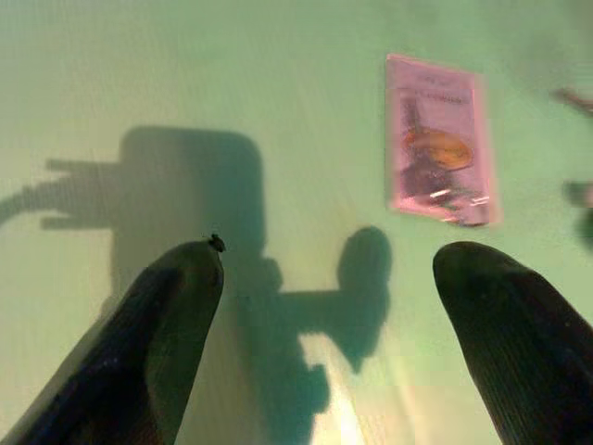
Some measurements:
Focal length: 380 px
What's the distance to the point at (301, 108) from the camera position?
157 millimetres
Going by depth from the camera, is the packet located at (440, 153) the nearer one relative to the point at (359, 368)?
no
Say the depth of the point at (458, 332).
92 millimetres
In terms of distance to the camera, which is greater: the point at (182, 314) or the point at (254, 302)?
the point at (254, 302)
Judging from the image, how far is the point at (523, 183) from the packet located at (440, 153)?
46 millimetres
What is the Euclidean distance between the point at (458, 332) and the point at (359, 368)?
50 millimetres
